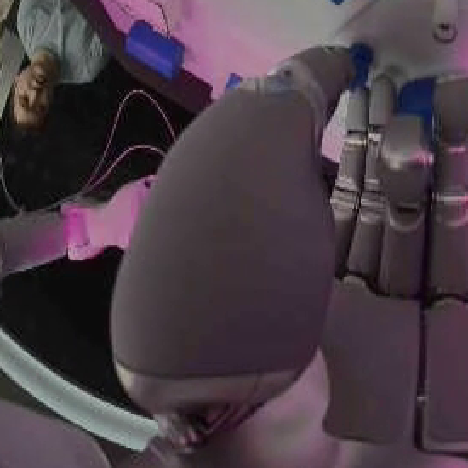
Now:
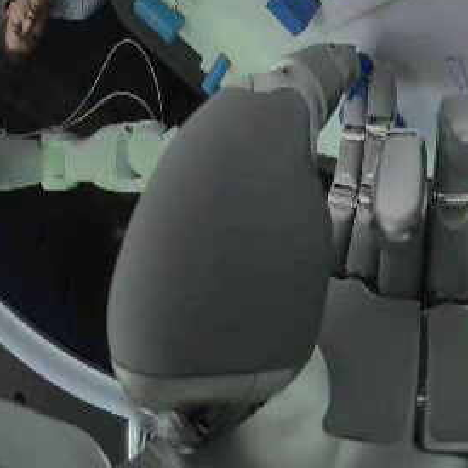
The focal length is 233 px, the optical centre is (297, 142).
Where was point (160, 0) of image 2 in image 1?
[152, 31]
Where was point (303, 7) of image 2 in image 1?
out of view
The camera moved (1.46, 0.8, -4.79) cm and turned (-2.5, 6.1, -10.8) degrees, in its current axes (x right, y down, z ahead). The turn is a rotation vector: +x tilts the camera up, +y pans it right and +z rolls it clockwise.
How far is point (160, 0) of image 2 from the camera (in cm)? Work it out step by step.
Match in image 1: (152, 31)
Lens distortion: too large to triangulate
Depth by eye ≈ 22.5 cm
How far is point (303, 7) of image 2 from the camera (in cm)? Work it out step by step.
Match in image 1: out of view, so can't triangulate
Depth by eye ≈ 10.7 cm
